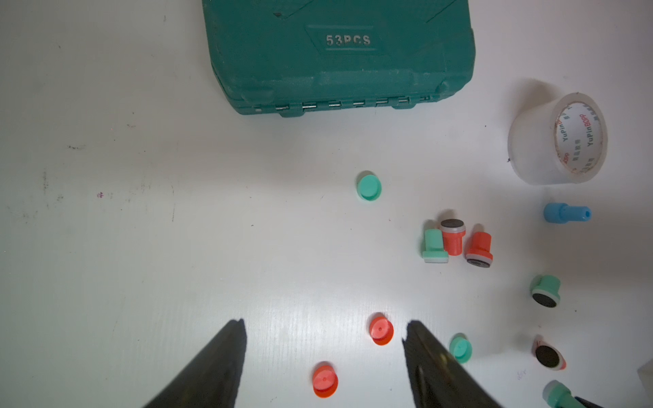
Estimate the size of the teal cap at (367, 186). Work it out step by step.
Physical size ≈ 2.7 cm
Opposite edges: (362, 177), (376, 199)
Size in the image = sqrt((376 - 362)^2 + (199 - 177)^2) = 26 px
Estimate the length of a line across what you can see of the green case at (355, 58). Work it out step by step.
Physical size ≈ 23.7 cm
Opposite edges: (210, 58), (474, 58)
Size in the image = 474 - 210 = 264 px
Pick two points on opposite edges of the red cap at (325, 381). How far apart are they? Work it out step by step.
Physical size ≈ 2.6 cm
Opposite edges: (313, 383), (337, 380)
Size in the image = sqrt((337 - 313)^2 + (383 - 380)^2) = 24 px
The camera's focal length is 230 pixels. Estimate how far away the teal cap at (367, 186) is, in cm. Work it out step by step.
Depth = focal length * physical size / size in the image = 230 * 2.7 / 26 = 23.9 cm
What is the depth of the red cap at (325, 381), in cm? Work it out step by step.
Depth = focal length * physical size / size in the image = 230 * 2.6 / 24 = 24.9 cm
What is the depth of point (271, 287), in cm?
22.8
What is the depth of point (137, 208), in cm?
20.2
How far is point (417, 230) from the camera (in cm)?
26.7
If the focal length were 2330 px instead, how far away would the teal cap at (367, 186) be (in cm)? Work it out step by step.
Depth = focal length * physical size / size in the image = 2330 * 2.7 / 26 = 242.0 cm
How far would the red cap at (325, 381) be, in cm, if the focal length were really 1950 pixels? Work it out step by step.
Depth = focal length * physical size / size in the image = 1950 * 2.6 / 24 = 211.2 cm
